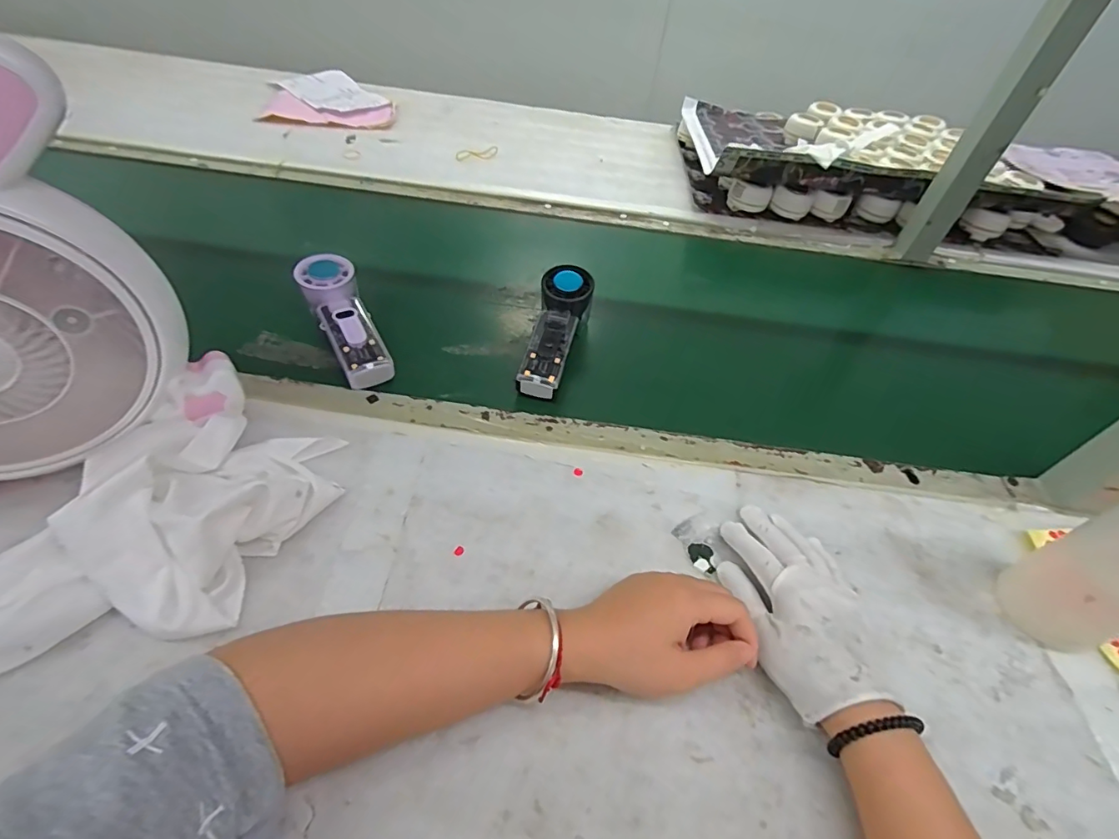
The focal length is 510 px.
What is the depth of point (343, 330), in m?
0.490
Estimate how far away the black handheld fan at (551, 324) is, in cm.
53.5
